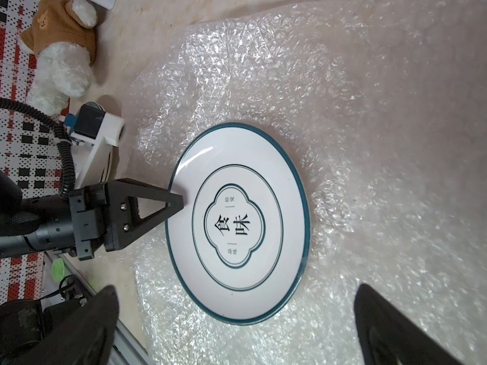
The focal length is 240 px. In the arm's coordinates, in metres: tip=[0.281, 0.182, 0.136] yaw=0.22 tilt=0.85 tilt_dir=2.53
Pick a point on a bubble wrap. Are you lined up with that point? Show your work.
Bubble wrap: at (405, 84)
Spot straight below the gripper: (325, 251)
Offset right in the picture ≈ 0.060 m
Offset up in the picture ≈ 0.113 m
Picture right, in the arm's axes = (cos(yaw), sin(yaw)) = (cos(0.22), sin(0.22)) = (0.976, 0.218)
Picture up, in the arm's axes = (-sin(yaw), cos(yaw)) = (-0.218, 0.976)
Move = offset right × picture right + offset up × picture up = 0.060 × (0.976, 0.218) + 0.113 × (-0.218, 0.976) = (0.034, 0.123) m
Target = tip + move = (0.281, 0.182) + (0.034, 0.123) = (0.315, 0.305) m
Length of the move = √(0.034² + 0.123²) = 0.128 m
Lined up (within 0.02 m)? 0.128 ≥ 0.02, so no
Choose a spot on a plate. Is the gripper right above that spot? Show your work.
Plate: at (239, 229)
Spot straight below the gripper: (325, 251)
Offset right in the picture ≈ -0.084 m
Offset up in the picture ≈ 0.010 m
Picture right, in the arm's axes = (cos(yaw), sin(yaw)) = (cos(0.22), sin(0.22)) = (0.976, 0.218)
Picture up, in the arm's axes = (-sin(yaw), cos(yaw)) = (-0.218, 0.976)
Move = offset right × picture right + offset up × picture up = -0.084 × (0.976, 0.218) + 0.010 × (-0.218, 0.976) = (-0.084, -0.009) m
Target = tip + move = (0.281, 0.182) + (-0.084, -0.009) = (0.197, 0.173) m
Length of the move = √((-0.084)² + (-0.009)²) = 0.084 m
Lined up (within 0.02 m)? 0.084 ≥ 0.02, so no
